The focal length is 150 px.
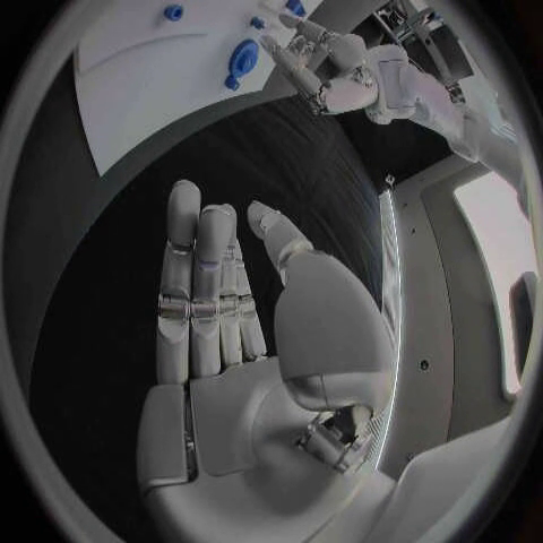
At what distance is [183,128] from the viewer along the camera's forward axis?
207mm

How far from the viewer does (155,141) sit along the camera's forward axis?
17.2 cm

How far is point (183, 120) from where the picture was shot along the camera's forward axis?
0.191m

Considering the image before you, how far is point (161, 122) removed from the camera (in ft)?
0.492
